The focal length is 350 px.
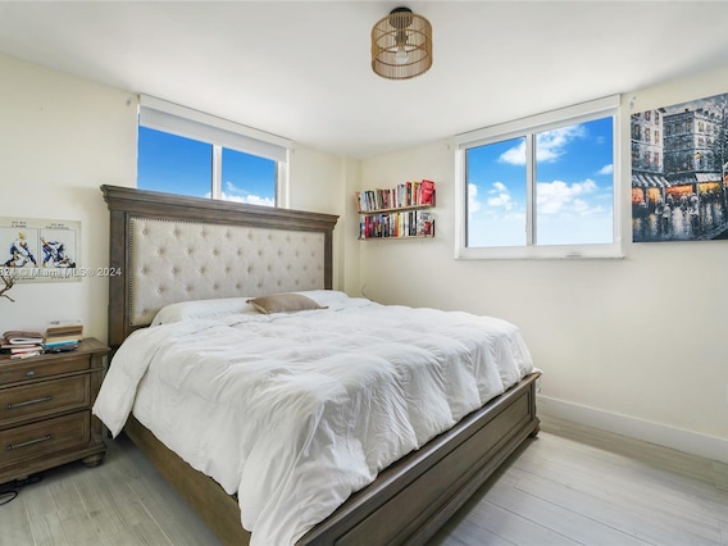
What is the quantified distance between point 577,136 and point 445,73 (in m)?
1.30

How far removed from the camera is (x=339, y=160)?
3.88 metres

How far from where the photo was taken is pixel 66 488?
1.74 metres

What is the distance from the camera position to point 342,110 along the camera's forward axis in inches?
107

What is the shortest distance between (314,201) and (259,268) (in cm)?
98

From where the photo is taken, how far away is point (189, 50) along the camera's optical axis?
6.39 ft

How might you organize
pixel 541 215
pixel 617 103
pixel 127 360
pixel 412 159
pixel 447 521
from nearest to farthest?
pixel 447 521, pixel 127 360, pixel 617 103, pixel 541 215, pixel 412 159

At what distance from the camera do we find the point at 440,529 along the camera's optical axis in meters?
1.49

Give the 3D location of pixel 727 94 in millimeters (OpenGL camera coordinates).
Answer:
(2148, 1058, -2035)

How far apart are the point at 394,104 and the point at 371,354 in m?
1.98

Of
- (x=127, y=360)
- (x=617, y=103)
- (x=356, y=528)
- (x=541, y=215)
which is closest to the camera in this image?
(x=356, y=528)

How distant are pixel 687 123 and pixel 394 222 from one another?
2.26m

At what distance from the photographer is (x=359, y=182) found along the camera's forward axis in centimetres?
405

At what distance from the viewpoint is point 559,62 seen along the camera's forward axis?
6.64 ft

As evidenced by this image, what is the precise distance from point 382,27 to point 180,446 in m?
2.05

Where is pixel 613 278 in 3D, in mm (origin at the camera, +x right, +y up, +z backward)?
(1761, -39, -2441)

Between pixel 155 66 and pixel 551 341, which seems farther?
pixel 551 341

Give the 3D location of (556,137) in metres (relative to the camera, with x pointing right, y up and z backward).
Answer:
(1.56, 1.10, -2.80)

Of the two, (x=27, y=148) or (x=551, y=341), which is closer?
(x=27, y=148)

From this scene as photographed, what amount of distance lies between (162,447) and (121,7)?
6.81 feet

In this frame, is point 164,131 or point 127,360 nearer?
point 127,360

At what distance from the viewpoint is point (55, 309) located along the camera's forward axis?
2147 millimetres

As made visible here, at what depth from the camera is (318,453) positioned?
1.00 meters
